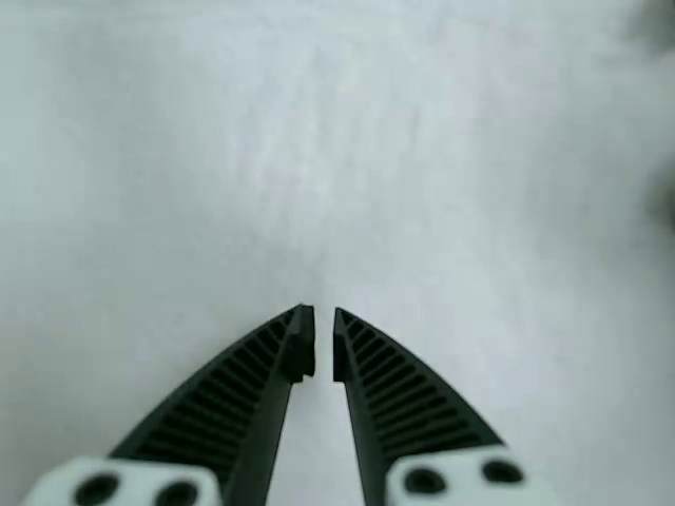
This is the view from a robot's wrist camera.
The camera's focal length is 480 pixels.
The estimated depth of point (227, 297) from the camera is 14.4 cm.
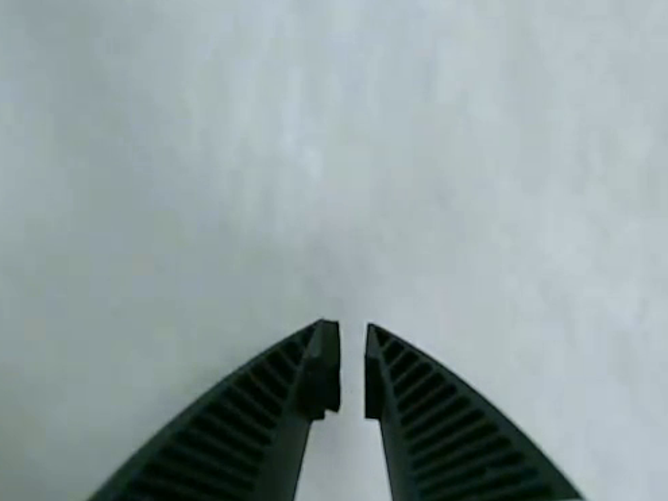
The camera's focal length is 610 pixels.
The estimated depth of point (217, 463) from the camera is 9.2 cm.
